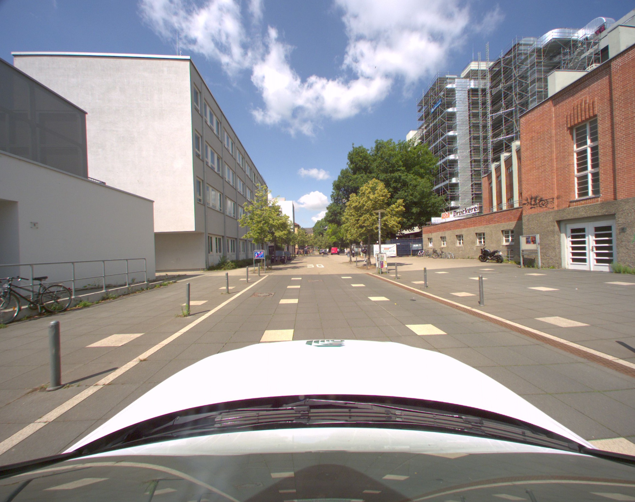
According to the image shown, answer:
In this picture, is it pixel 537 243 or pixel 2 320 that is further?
pixel 537 243

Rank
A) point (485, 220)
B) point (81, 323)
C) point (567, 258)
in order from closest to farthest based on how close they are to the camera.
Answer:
point (81, 323) < point (567, 258) < point (485, 220)

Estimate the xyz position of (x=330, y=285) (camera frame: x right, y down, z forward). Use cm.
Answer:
(36, 156, 1040)

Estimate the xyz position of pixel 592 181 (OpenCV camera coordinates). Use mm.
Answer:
(12842, -3218, 11296)

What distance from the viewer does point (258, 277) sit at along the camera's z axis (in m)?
13.7

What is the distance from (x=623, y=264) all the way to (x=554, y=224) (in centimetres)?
335

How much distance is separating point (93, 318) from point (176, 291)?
3684 mm

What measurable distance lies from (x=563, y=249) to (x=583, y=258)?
94 cm

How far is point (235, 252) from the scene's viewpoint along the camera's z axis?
28676 millimetres

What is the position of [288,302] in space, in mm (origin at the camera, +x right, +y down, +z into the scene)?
(-987, 1554, 7101)

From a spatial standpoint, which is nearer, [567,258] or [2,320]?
[2,320]

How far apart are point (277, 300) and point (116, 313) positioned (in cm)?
399

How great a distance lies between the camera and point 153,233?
1341 cm

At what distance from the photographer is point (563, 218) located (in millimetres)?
12132

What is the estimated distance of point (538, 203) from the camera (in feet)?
44.1

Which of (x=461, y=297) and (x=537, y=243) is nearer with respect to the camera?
(x=461, y=297)

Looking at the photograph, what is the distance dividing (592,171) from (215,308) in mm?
17057

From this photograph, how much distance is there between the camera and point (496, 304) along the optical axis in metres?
6.28

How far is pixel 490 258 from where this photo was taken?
1796cm

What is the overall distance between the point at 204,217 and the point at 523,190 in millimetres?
22421

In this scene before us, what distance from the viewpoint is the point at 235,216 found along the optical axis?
28741 millimetres

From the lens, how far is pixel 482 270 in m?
13.5

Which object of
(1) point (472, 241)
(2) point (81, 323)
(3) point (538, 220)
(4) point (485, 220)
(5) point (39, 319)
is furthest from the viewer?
(1) point (472, 241)
